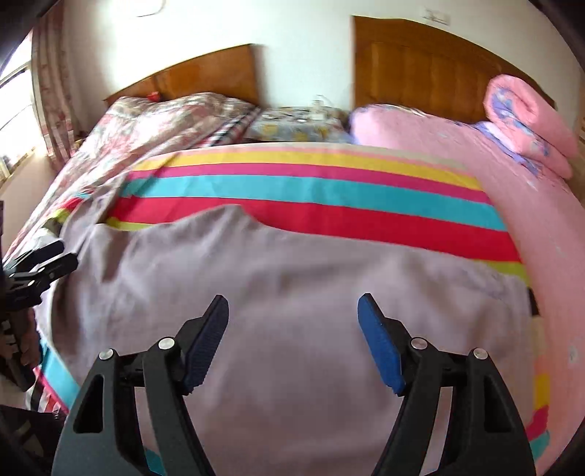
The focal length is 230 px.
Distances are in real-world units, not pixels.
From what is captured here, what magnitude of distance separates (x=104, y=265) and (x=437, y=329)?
39.7 centimetres

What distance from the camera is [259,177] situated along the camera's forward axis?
348 mm

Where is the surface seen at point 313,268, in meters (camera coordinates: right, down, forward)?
(0.019, 0.024, 0.217)

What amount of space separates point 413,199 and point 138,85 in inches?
80.49

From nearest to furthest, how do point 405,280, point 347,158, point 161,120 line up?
1. point 405,280
2. point 347,158
3. point 161,120

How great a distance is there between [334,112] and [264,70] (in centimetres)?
55.4

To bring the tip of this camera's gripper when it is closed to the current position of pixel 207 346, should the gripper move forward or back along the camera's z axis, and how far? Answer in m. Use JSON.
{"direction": "back", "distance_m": 0.048}

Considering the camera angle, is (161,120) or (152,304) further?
(161,120)

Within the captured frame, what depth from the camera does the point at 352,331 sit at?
7.06 inches

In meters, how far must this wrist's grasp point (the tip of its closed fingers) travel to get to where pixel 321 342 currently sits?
0.069

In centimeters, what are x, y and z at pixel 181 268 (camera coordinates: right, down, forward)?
(-12.7, 2.8, 23.0)

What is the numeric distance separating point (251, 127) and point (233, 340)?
1.182m

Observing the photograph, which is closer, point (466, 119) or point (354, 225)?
point (354, 225)

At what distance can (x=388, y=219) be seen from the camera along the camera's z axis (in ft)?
0.899

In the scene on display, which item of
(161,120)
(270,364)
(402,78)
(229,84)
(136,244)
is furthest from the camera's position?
(229,84)

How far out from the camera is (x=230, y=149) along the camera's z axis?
16.89 inches

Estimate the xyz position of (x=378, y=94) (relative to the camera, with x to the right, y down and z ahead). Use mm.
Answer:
(480, -844, 1018)

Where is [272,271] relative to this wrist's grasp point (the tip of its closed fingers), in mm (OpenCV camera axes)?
(-23, -9, 90)

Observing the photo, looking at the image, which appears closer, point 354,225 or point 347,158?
point 354,225

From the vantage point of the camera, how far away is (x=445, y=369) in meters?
0.060

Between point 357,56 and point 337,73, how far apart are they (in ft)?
0.657

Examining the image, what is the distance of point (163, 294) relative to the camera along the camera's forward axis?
0.720 feet

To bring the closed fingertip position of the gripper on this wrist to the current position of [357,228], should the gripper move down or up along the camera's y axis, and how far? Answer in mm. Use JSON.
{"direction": "up", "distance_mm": 55}

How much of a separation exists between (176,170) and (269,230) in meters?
0.288

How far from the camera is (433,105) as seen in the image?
3.136 feet

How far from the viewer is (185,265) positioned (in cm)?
23.2

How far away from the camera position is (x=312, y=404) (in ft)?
0.477
